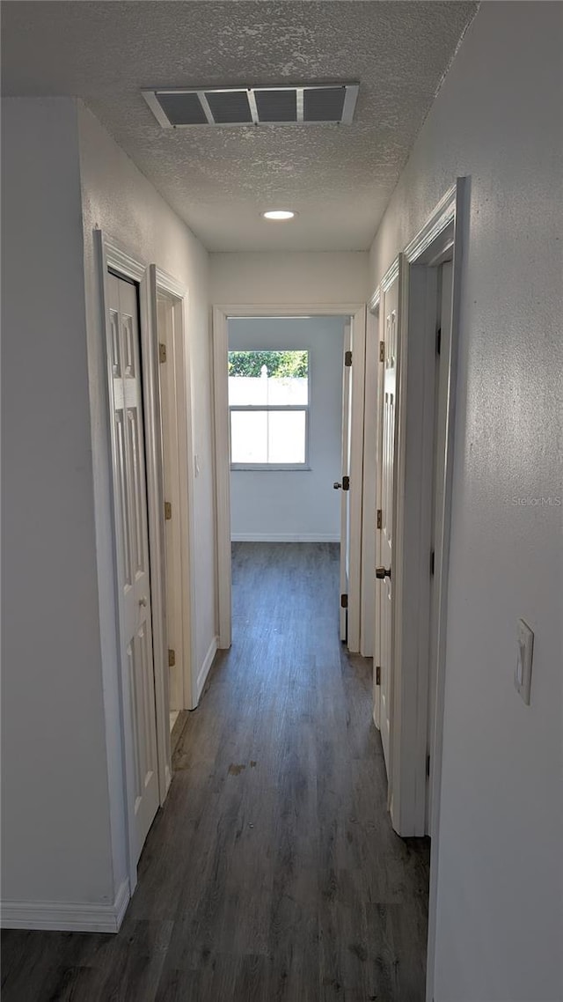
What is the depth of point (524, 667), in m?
1.068
